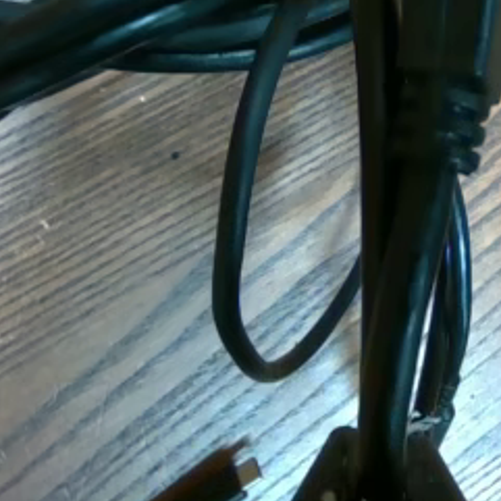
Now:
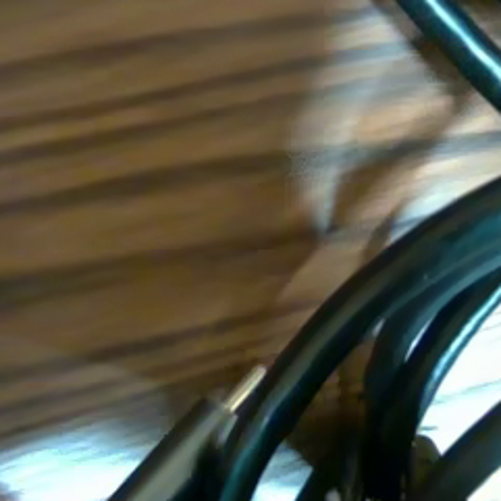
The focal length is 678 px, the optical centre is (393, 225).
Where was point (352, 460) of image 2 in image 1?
on the gripper
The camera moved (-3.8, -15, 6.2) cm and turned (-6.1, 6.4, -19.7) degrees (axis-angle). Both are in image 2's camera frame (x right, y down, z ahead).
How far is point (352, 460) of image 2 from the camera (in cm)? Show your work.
Same point in image 1: it moves with the camera, so can't triangulate
Estimated depth ≈ 8.3 cm
